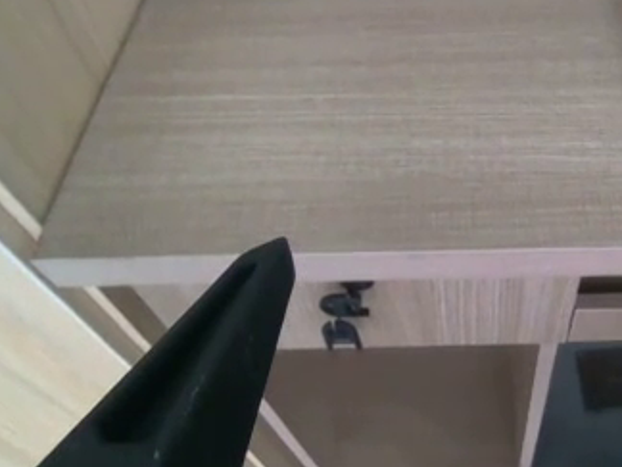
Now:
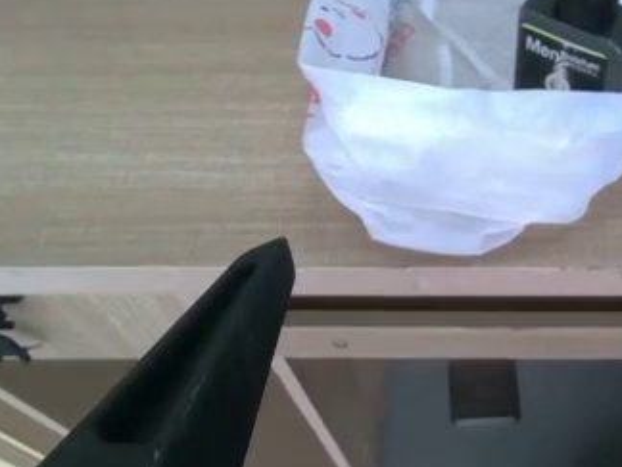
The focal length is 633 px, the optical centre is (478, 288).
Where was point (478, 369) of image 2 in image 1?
[606, 359]
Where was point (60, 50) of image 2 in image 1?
[367, 40]
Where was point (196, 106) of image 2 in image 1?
[528, 92]
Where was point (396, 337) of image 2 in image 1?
out of view
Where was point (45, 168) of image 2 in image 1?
[404, 154]
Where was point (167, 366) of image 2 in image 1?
on the gripper
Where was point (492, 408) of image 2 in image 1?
out of view
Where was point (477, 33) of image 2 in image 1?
out of view
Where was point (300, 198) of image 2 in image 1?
out of view
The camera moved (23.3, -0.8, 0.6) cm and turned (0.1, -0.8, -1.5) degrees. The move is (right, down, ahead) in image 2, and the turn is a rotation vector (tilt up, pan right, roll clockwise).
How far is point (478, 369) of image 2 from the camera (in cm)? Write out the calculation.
Same point in image 1: (606, 359)
Lens distortion: small
With the camera's turn undone = (606, 359) rotated by (-0.1, 0.8, 1.5) degrees = (613, 364)
Disparity in x = 613 - 478 = 135 px
Pixels from centre = 613 - 478 = 135 px
Depth = (focal length * move right - pixels from centre * move ahead) / disparity = (633 * 23.3 - 135 * 0.6) / 135 = (14748.9 - 81) / 135 = 14667.9 / 135 = 108.7 cm
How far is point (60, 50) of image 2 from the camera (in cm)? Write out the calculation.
Same point in image 1: (367, 40)
Lens distortion: too large to triangulate
Depth by eye: about 44.9 cm
